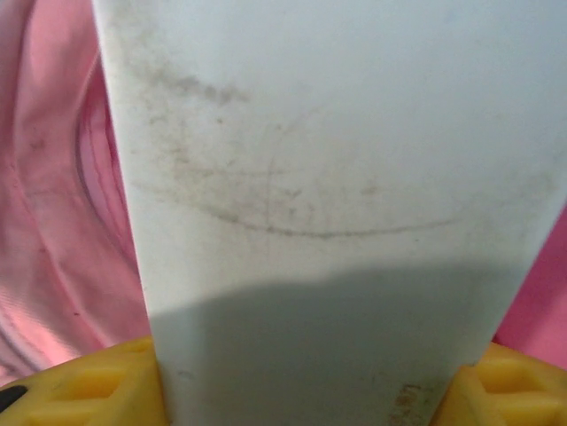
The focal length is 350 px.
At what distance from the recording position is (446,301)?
5.8cm

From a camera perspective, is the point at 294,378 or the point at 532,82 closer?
the point at 532,82

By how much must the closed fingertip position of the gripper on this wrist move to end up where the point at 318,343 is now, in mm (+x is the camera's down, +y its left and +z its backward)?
(-13, -6, 31)

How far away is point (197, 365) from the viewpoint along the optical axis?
70 mm

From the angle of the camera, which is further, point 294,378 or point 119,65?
point 294,378

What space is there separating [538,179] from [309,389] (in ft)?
0.176

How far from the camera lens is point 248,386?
69 mm

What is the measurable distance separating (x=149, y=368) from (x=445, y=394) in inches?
2.42

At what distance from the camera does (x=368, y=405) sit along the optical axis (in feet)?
0.242

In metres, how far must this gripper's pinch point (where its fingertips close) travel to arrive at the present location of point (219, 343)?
0.034

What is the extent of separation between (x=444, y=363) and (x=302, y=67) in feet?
0.207

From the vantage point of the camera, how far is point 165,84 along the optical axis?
0.145ft

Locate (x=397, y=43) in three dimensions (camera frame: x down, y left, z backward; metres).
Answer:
(-0.021, -0.014, -0.041)

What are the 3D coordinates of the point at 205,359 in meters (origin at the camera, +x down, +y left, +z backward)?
(0.027, 0.015, -0.066)

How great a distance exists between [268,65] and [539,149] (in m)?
0.038

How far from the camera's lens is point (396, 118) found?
0.045 meters

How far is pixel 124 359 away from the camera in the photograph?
0.073 m

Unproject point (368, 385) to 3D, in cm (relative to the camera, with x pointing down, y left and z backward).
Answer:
(3.3, -1.7, -6.8)

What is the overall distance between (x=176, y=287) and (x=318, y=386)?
0.034 meters

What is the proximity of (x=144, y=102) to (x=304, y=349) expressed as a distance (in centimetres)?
4.8

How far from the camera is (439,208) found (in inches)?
1.98

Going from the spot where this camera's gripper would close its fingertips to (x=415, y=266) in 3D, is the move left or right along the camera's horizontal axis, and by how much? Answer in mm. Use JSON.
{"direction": "right", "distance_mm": 20}

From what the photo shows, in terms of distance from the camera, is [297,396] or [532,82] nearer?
[532,82]

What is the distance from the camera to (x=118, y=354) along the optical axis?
0.076 m
